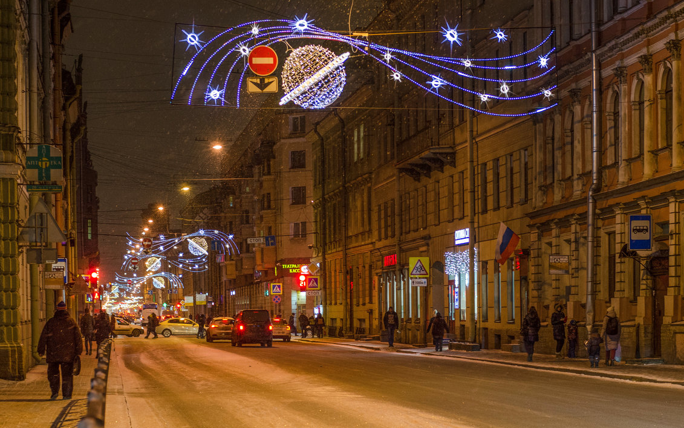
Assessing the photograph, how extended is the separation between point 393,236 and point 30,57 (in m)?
30.1

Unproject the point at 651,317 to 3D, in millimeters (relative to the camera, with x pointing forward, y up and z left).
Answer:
(28212, -2863, -8580)

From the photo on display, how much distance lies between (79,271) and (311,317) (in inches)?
649

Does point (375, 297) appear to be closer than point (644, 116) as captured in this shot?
No

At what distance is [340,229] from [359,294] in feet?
17.9

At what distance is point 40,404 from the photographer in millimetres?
16999

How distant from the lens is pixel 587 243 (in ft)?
98.5

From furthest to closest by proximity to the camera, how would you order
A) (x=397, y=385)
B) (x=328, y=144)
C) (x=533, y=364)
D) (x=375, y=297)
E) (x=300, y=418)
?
(x=328, y=144), (x=375, y=297), (x=533, y=364), (x=397, y=385), (x=300, y=418)

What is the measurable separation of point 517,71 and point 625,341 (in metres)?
12.8

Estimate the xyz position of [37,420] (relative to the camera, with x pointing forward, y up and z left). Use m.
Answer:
(14.70, -2.98, 4.40)

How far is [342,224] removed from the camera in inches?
2360

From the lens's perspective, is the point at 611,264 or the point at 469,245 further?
the point at 469,245

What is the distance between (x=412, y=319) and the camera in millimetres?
50350

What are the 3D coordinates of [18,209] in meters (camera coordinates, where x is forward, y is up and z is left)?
(22.84, 0.10, 7.27)

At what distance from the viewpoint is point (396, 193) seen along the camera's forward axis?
167 feet

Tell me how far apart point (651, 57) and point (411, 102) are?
862 inches

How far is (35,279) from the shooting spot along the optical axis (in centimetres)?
2822

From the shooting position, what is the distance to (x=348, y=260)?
207ft

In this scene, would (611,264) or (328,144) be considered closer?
(611,264)

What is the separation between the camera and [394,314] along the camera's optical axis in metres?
42.3

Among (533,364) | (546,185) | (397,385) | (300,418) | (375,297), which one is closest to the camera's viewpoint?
(300,418)

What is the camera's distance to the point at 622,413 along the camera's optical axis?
561 inches

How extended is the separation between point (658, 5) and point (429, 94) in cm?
1989
